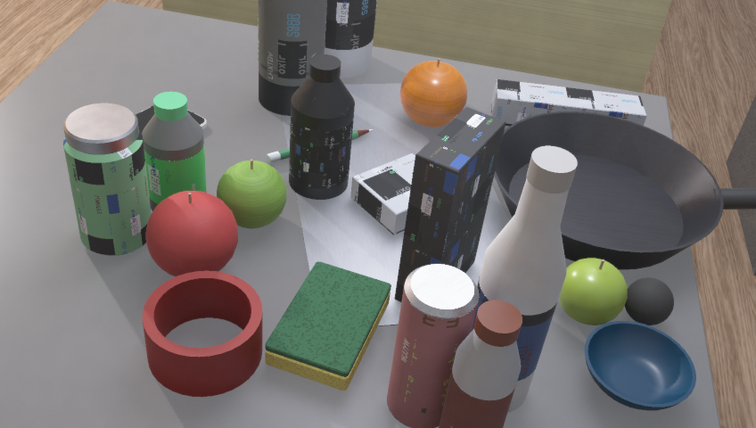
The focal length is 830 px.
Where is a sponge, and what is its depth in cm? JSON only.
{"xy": [328, 325], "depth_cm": 68.6}
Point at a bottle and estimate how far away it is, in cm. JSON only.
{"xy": [485, 370], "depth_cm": 55.1}
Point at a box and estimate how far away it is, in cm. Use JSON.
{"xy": [450, 194], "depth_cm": 65.0}
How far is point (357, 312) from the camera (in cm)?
70.1
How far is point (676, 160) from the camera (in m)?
0.912
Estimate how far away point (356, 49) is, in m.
1.027
